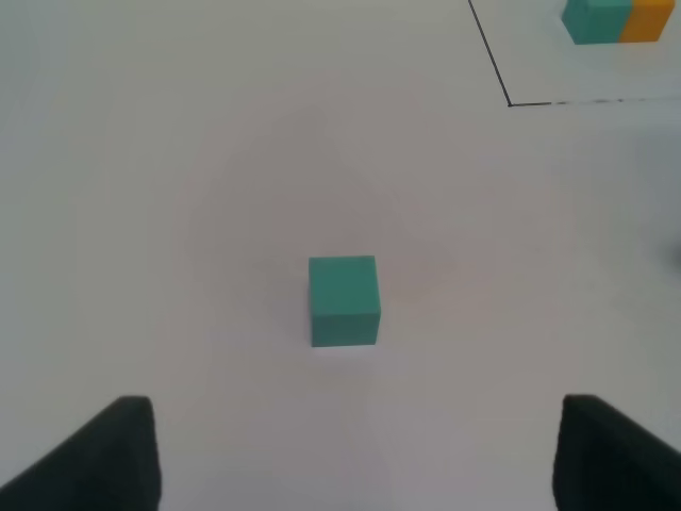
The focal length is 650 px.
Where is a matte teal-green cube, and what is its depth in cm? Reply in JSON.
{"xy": [344, 282], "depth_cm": 33.7}
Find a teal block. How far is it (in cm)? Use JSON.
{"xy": [594, 21], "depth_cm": 51.9}
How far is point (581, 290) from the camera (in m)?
0.382
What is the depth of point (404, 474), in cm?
31.7
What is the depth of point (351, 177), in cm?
43.3
